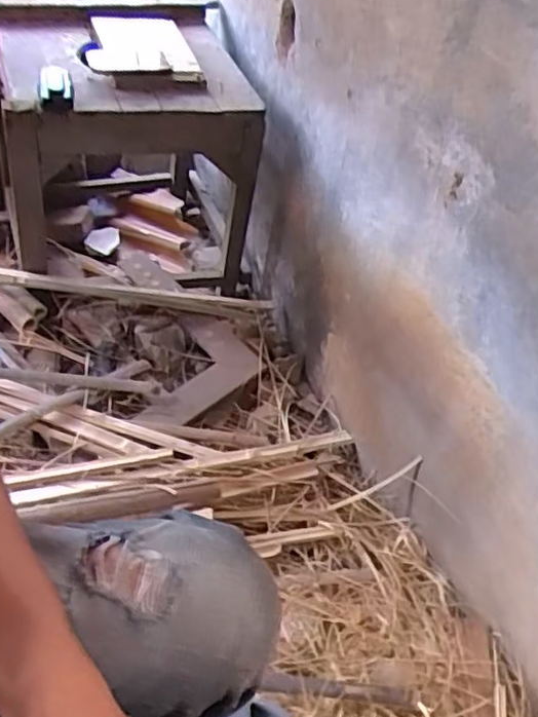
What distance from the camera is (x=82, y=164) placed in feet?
5.299

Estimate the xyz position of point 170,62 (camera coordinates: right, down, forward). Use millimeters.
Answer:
(-185, -559, 1278)

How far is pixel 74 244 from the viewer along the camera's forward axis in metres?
1.523

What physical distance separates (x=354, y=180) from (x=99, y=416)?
22.19 inches

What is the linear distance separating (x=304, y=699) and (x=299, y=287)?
2.377 feet

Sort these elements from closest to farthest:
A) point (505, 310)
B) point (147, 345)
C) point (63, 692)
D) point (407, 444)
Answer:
point (63, 692) → point (505, 310) → point (407, 444) → point (147, 345)

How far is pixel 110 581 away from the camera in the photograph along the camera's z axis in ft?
1.244

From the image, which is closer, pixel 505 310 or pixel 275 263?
pixel 505 310

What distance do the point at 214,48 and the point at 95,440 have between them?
80.6 centimetres

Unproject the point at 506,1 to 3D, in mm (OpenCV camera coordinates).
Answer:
(244, -366, 704)

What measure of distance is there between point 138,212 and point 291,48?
609 millimetres

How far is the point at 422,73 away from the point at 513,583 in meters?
0.644

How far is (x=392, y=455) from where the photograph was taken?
41.97 inches

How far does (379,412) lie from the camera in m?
1.097

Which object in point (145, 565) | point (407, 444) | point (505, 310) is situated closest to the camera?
point (145, 565)

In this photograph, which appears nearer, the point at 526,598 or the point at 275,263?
the point at 526,598

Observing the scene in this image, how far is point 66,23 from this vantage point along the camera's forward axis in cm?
134.7

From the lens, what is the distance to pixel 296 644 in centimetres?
86.7

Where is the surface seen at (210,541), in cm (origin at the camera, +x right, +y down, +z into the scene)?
(-3.5, 11.1, 40.9)

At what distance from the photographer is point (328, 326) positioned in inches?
47.32

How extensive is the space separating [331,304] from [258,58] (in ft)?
1.682

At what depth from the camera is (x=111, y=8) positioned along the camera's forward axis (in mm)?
1371

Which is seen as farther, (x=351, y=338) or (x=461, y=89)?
(x=351, y=338)
